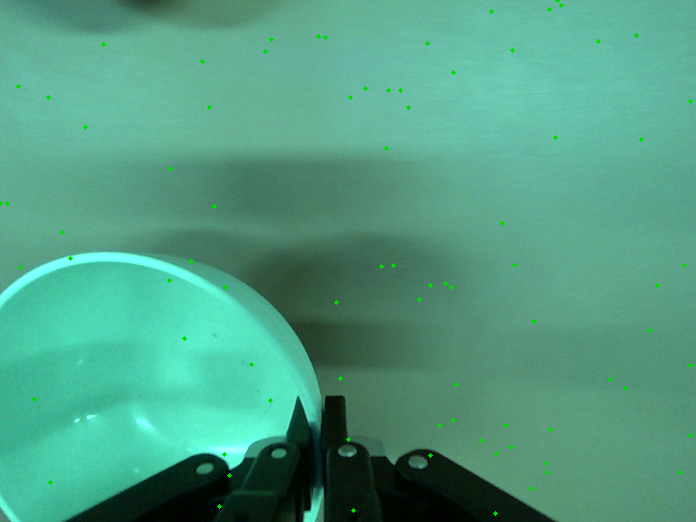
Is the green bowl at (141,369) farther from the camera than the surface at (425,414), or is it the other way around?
Of the green bowl at (141,369) and the surface at (425,414), the more distant from the viewpoint is the surface at (425,414).
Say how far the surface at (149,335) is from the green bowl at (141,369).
The distance of the surface at (149,335) from the green bowl at (141,369) is about 1.6 centimetres.
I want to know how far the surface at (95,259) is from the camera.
In this image, the depth of the surface at (95,259) is roughly 13.0 centimetres.
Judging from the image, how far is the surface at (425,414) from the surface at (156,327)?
The surface at (156,327) lies at a distance from the surface at (425,414) of about 15.0 centimetres.
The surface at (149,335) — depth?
The camera sees the surface at (149,335) at a depth of 17.7 centimetres.
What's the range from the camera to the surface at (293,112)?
The surface at (293,112) sits 20.1 centimetres from the camera.
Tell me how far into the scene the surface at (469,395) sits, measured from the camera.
The estimated depth of the surface at (469,395) from the camera is 23.0 centimetres.
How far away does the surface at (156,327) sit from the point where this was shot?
The surface at (156,327) has a depth from the camera of 17.6 centimetres.
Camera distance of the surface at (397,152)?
The surface at (397,152) is at a depth of 20.1 centimetres.
